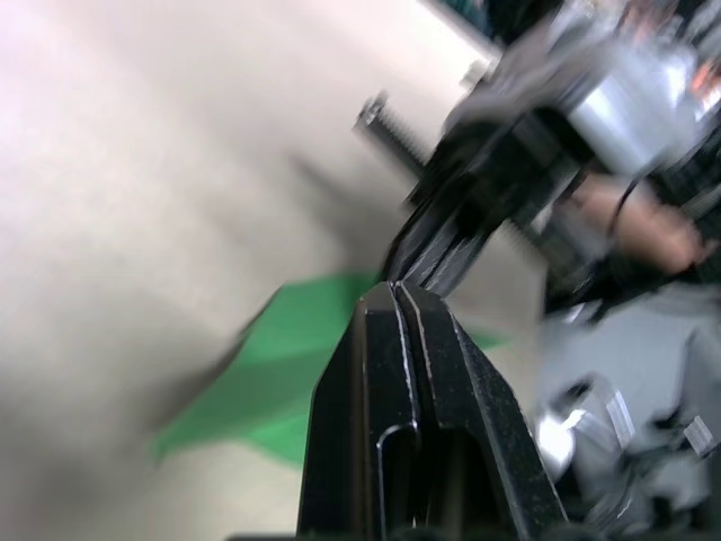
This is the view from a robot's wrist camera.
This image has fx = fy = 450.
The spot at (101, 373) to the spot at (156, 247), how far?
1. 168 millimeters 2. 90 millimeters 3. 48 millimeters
3.
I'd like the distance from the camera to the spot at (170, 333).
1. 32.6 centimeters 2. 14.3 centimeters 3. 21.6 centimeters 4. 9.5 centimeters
2.
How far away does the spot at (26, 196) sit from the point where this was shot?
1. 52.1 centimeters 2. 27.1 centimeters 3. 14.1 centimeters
3.
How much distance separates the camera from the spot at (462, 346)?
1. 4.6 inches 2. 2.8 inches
2.
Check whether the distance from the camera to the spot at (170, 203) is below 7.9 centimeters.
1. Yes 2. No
2.
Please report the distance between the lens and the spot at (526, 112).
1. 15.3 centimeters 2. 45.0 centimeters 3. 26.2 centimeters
1.
